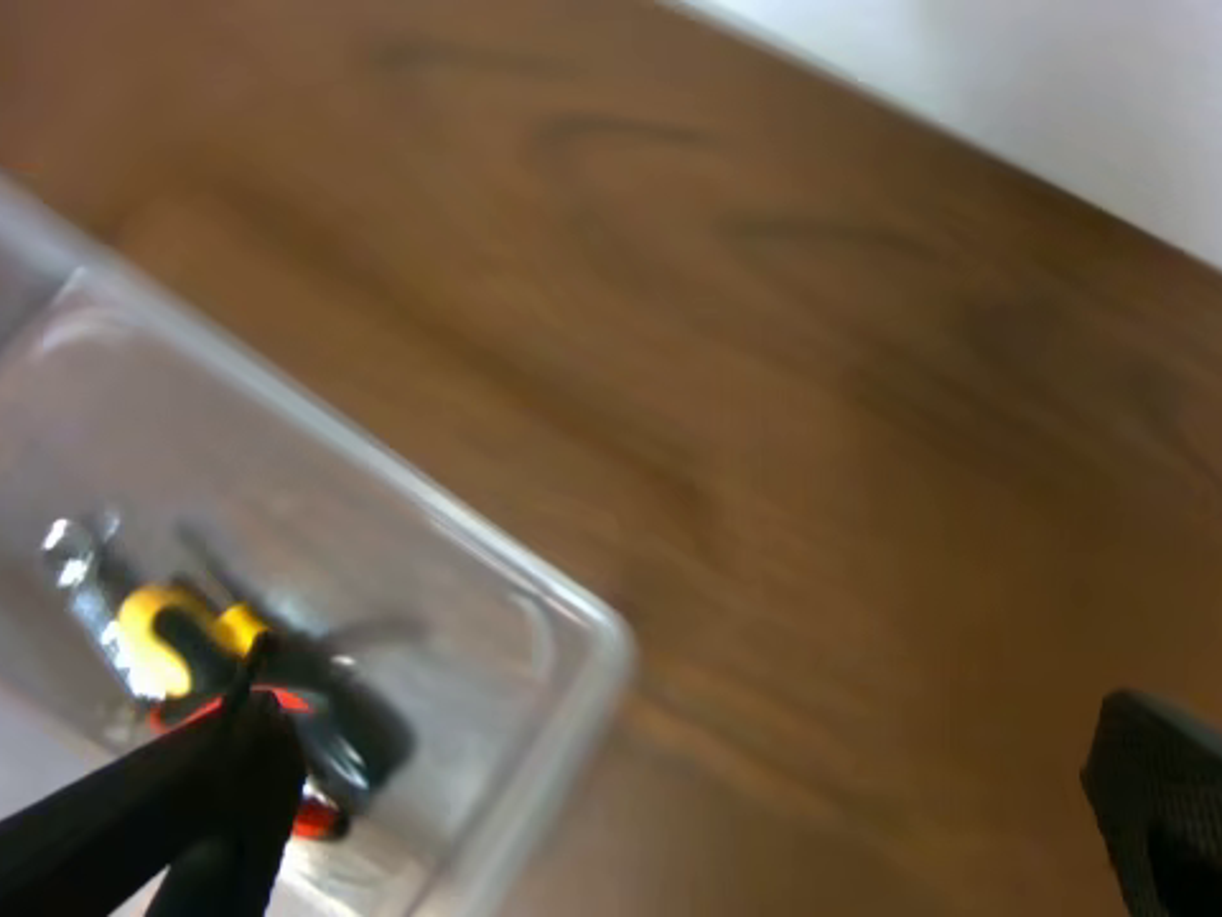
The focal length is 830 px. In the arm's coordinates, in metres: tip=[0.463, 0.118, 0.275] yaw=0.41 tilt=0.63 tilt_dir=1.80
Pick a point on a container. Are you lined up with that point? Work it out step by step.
Container: at (75, 403)
Spot straight below the gripper: (610, 649)
Gap right in the picture ≈ -0.245 m
Gap up in the picture ≈ 0.109 m
Picture right, in the arm's axes = (cos(yaw), sin(yaw)) = (cos(0.41), sin(0.41)) = (0.917, 0.399)
Picture up, in the arm's axes = (-sin(yaw), cos(yaw)) = (-0.399, 0.917)
Move = gap right · picture right + gap up · picture up = -0.245 · (0.917, 0.399) + 0.109 · (-0.399, 0.917) = (-0.268, 0.002) m
Target = tip + move = (0.463, 0.118) + (-0.268, 0.002) = (0.195, 0.120) m
Length of the move = √((-0.268)² + 0.002²) = 0.268 m
Lined up (within 0.02 m)? 0.268 ≥ 0.02, so no
